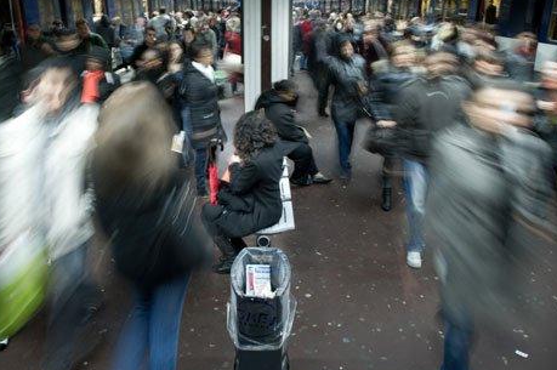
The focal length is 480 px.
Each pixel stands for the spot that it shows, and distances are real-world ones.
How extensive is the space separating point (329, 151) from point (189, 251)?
5.29 metres

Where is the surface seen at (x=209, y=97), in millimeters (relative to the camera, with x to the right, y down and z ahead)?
(-695, -875, 4782)

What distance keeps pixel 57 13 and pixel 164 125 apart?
11.0m

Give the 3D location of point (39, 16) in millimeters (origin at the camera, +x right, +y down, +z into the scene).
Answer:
(-5180, -3653, 10081)

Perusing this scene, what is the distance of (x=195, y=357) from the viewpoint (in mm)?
3079

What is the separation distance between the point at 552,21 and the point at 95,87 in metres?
9.14

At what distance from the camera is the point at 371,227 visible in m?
4.89

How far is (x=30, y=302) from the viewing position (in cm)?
269

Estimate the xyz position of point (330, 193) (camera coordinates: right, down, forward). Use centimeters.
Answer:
(60, 10, 571)

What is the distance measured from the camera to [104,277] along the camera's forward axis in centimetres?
396

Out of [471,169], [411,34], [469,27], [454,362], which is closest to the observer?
[471,169]

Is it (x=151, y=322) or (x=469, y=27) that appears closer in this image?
(x=151, y=322)

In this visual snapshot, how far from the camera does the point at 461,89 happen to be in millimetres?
3812

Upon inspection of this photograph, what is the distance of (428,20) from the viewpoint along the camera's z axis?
14037 mm

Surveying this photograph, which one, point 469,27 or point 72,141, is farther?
point 469,27

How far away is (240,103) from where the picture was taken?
10349mm

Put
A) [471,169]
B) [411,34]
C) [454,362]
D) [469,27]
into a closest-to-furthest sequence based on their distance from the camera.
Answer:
[471,169] → [454,362] → [469,27] → [411,34]

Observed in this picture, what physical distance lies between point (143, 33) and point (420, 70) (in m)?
8.78

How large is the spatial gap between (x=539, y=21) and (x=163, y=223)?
1049 centimetres

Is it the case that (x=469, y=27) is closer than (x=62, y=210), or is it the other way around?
(x=62, y=210)

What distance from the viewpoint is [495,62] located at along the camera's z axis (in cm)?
417

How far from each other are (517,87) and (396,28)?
29.0 ft

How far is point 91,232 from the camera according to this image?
269cm
